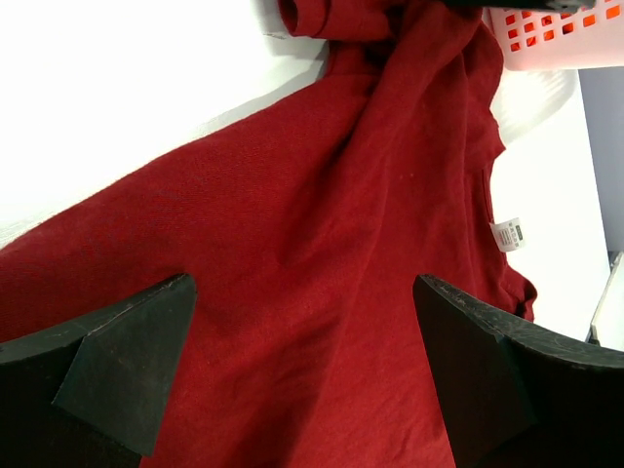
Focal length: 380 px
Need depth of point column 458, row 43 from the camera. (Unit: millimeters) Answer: It's 221 millimeters away.
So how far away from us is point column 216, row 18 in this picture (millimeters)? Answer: About 162 millimeters.
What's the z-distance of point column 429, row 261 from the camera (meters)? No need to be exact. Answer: Maybe 0.25 meters.
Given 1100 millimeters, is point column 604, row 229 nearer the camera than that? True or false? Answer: true
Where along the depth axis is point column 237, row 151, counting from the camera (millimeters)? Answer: Approximately 148 millimeters.
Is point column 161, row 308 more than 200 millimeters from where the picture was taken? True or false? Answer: false
